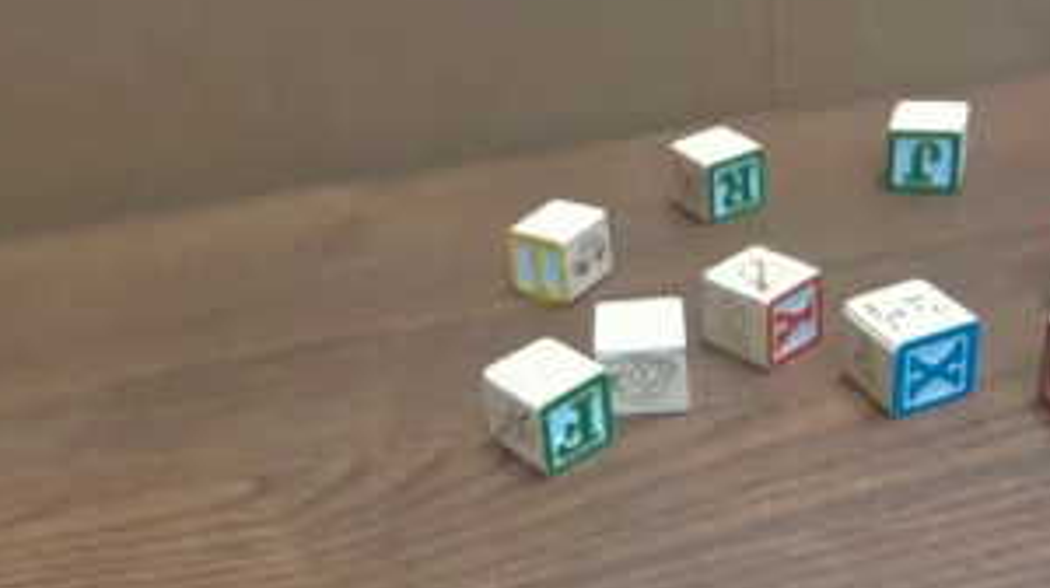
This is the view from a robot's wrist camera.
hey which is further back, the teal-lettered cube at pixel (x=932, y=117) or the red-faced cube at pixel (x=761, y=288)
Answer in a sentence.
Of the teal-lettered cube at pixel (x=932, y=117) and the red-faced cube at pixel (x=761, y=288), the one sitting further away is the teal-lettered cube.
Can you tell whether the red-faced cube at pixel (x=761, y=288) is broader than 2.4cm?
Yes.
